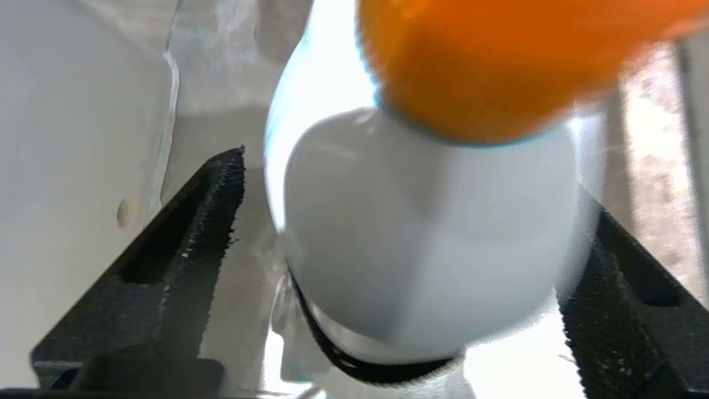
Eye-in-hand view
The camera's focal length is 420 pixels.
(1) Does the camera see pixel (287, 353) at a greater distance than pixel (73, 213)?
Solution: yes
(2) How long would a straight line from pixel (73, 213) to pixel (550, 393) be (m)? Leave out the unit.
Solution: 0.293
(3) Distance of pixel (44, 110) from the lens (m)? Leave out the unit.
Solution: 0.176
